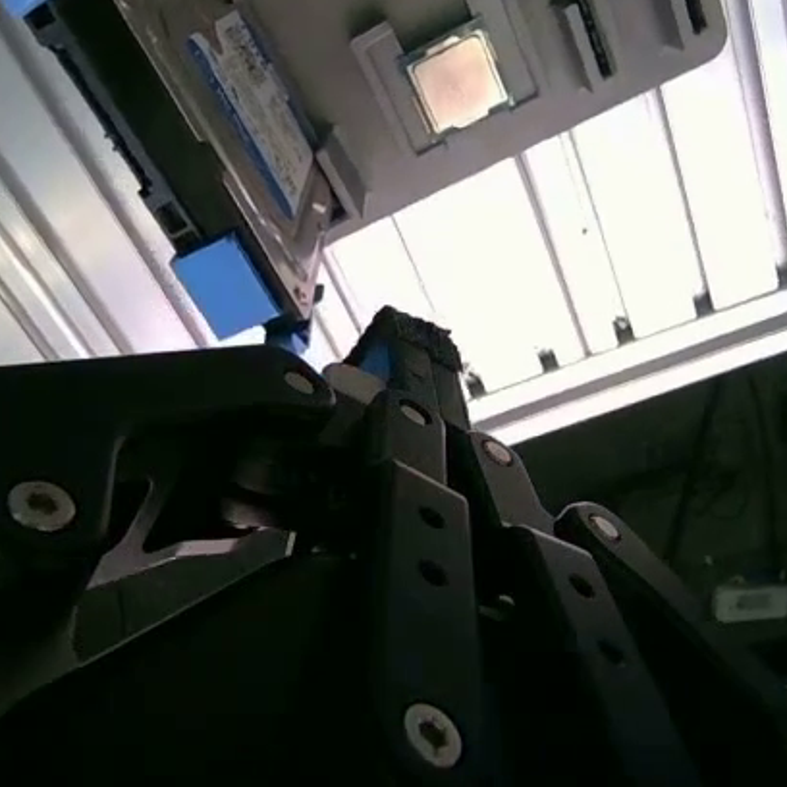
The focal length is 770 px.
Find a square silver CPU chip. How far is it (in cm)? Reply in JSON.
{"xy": [458, 81], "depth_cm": 30.9}
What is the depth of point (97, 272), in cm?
38.3
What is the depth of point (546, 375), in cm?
40.5
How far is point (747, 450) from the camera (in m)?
1.409
